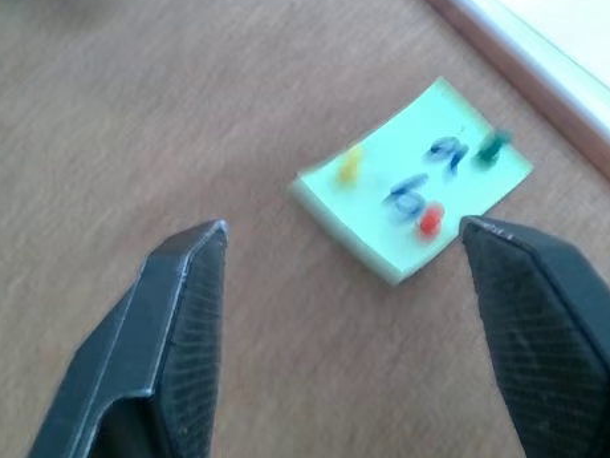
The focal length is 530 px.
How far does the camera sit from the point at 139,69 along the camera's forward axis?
0.214 metres

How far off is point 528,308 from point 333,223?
113 millimetres

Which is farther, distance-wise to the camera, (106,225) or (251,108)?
(251,108)

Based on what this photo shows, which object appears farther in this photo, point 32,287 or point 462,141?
point 462,141

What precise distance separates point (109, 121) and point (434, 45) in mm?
144

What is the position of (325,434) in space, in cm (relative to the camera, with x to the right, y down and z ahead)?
(0.6, 6.0, 15.6)

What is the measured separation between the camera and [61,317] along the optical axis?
0.164 m

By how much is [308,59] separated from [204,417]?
0.180 m

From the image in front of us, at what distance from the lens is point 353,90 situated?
218 mm

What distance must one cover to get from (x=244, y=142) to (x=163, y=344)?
0.146m

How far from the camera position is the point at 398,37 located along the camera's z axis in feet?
0.768

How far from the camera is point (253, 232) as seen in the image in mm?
184

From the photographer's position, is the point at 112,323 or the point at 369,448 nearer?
the point at 112,323

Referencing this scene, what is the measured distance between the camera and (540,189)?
0.201 m

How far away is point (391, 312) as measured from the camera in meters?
0.175

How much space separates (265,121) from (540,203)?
110mm

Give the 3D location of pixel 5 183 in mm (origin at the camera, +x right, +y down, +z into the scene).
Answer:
(-109, -16, 184)

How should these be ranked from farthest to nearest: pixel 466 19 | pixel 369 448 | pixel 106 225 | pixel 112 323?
pixel 466 19 → pixel 106 225 → pixel 369 448 → pixel 112 323

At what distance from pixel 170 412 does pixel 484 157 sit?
0.165m

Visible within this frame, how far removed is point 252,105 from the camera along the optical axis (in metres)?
0.210

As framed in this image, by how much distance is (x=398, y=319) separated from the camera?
0.174m

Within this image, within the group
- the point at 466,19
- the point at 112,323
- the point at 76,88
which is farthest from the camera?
the point at 466,19

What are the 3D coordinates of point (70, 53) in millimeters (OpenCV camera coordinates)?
(-100, -74, 215)
